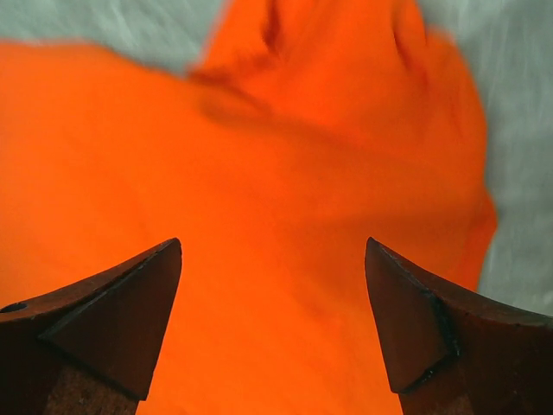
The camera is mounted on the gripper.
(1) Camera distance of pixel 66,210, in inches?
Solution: 13
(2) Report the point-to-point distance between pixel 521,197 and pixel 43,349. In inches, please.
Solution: 10
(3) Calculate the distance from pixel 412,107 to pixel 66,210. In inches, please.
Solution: 13
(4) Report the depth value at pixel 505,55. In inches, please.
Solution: 8
